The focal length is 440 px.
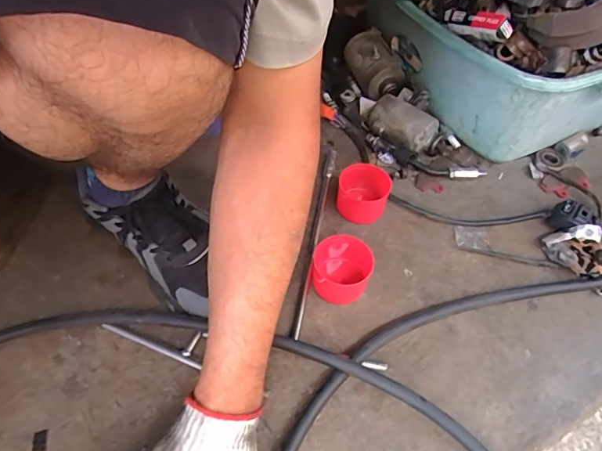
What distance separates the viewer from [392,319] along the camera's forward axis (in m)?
0.498

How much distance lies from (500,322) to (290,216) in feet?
1.001

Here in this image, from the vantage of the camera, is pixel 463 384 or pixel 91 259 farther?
pixel 91 259

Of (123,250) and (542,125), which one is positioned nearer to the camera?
(123,250)

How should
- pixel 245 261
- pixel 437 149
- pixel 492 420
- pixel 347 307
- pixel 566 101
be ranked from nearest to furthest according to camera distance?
pixel 245 261, pixel 492 420, pixel 347 307, pixel 566 101, pixel 437 149

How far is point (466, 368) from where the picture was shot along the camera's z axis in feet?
1.532

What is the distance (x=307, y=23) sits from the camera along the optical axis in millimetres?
270

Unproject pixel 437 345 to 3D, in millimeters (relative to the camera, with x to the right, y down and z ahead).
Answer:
(151, 133, 484)

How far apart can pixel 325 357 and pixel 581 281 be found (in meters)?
0.341

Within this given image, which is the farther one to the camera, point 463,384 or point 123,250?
point 123,250

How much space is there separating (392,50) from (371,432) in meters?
0.572

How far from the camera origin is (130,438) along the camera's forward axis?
41.7 cm

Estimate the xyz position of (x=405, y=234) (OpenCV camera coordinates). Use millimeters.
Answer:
(139, 12, 580)

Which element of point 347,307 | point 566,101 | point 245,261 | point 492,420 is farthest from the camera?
point 566,101

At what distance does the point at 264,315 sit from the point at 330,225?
0.252 m

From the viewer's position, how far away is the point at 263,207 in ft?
1.121

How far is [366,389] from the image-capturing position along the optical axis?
0.447 meters

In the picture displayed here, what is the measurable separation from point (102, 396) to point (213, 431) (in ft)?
0.559

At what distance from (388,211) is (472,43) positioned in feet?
0.784

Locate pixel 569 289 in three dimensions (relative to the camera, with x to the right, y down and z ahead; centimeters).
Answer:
(32.7, 7.8, 53.2)

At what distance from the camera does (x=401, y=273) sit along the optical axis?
1.775 feet

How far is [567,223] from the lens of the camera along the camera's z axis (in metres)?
0.572

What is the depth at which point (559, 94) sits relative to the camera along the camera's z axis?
0.537m
